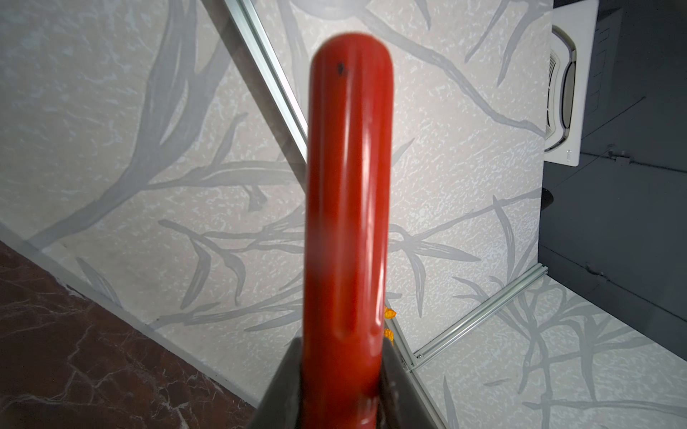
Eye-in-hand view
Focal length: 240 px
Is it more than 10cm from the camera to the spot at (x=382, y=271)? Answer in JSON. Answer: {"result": false}
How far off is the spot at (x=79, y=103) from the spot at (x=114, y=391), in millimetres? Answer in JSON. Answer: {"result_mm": 351}
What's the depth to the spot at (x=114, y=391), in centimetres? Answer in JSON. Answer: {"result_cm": 31.7}
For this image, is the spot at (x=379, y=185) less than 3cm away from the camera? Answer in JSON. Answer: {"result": false}
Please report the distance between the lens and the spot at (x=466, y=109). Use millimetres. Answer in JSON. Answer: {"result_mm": 505}
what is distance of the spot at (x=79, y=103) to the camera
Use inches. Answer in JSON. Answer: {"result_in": 11.8}
